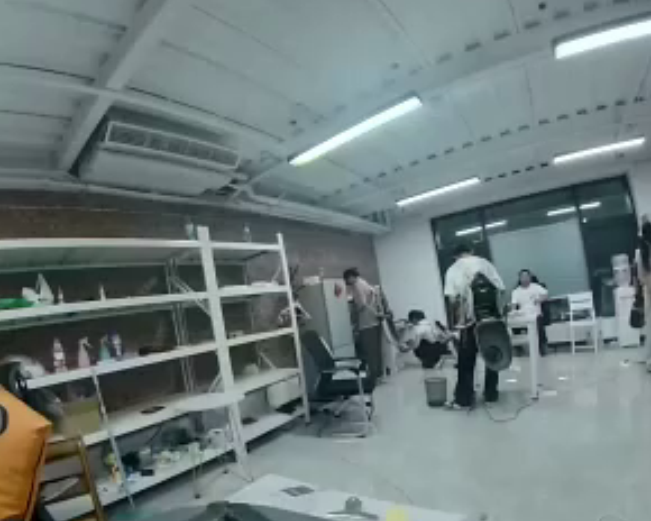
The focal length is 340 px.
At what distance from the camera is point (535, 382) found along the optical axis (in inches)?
122.76

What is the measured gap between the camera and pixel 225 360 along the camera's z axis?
8.434 feet

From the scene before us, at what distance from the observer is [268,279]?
13.622 feet

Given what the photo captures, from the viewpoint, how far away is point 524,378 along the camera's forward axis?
3858 millimetres

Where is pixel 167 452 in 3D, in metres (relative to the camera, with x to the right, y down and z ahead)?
(-1.141, 1.413, 2.056)

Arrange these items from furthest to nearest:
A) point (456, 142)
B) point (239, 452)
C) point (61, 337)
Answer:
1. point (456, 142)
2. point (239, 452)
3. point (61, 337)

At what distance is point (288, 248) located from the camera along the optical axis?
472.8 cm

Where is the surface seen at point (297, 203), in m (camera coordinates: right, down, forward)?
(-0.338, -0.721, 4.375)

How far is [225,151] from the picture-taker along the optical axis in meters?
2.967

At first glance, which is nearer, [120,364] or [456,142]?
[120,364]

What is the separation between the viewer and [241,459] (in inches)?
93.83

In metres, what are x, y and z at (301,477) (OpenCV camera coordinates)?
(-0.103, 1.496, 2.072)

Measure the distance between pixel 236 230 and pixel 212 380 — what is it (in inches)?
71.06

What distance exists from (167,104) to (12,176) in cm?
130.7

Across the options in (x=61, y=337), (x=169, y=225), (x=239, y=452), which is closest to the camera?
(x=61, y=337)

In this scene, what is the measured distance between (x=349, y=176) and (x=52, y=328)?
4.065 metres

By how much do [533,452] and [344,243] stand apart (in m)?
4.491

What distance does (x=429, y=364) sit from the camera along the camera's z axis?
16.942 ft

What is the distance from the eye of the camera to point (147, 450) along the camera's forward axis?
2.127m

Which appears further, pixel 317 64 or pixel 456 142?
pixel 456 142

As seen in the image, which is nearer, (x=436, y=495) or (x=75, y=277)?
(x=436, y=495)

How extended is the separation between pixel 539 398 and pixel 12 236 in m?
4.872

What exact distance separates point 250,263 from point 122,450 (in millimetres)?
2483
